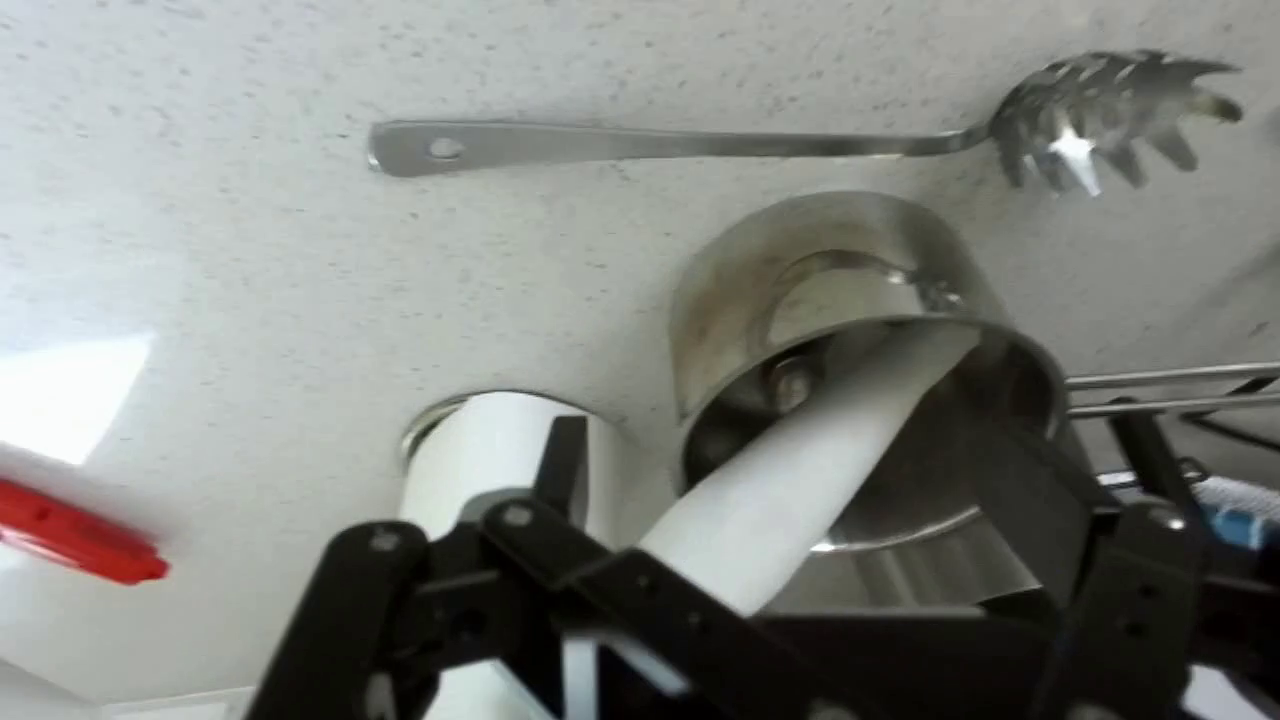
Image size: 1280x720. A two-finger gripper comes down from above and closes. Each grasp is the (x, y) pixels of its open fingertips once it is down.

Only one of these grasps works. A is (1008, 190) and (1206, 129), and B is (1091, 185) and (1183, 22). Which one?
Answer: B

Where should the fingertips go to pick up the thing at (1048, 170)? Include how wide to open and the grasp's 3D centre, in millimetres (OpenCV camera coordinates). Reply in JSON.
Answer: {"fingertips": [[1115, 182], [1162, 30]], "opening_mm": 71, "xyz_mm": [211, -107, 315]}

